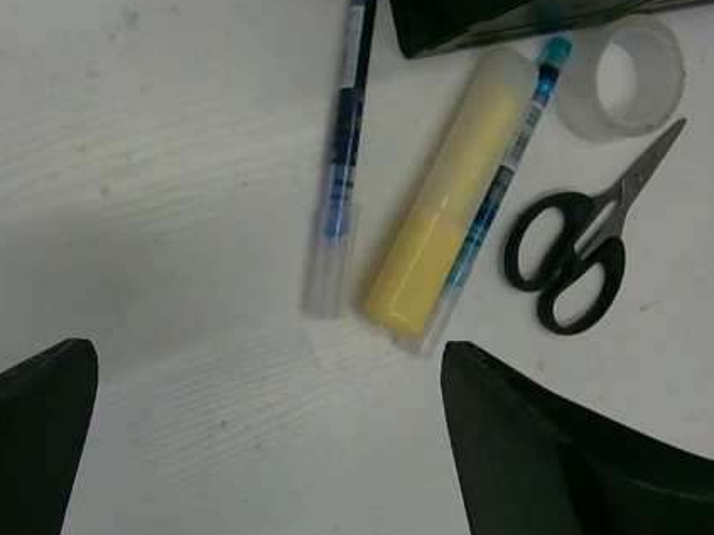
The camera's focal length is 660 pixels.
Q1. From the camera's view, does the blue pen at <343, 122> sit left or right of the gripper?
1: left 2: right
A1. 2

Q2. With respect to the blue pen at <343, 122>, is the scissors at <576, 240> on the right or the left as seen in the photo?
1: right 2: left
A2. 1

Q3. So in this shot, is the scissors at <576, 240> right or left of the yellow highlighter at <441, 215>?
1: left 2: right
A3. 2

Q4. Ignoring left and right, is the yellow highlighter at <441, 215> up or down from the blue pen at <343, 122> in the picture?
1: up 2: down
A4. 2

